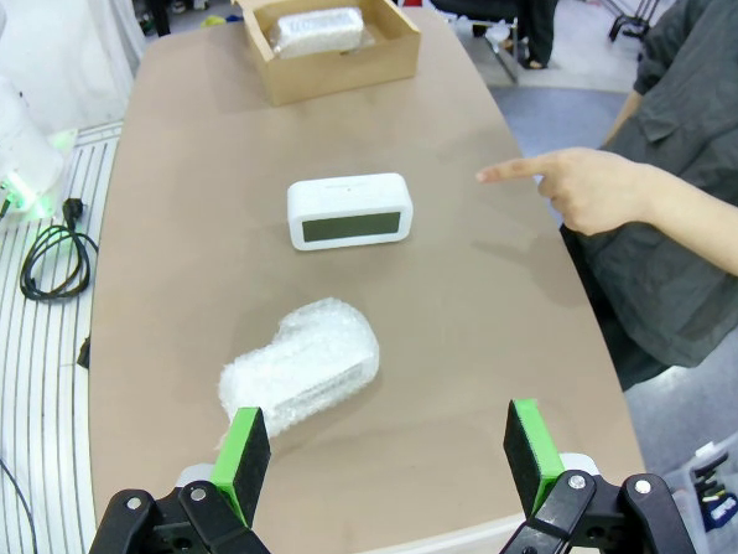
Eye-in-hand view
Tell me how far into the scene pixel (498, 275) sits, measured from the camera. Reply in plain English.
The camera is separated from pixel (498, 275) by 0.522 metres.
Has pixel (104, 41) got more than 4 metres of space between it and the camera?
no
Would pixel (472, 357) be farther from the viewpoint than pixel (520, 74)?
no
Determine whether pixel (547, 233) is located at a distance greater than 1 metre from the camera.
no
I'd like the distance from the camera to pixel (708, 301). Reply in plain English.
Looking through the camera, pixel (708, 301) is about 0.481 metres away.
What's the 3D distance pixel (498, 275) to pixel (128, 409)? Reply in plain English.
As the crow flies, pixel (498, 275) to pixel (128, 409) is 0.447 metres.
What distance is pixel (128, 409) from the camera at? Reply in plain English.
In this image, the depth of pixel (128, 409) is roughly 0.422 metres.
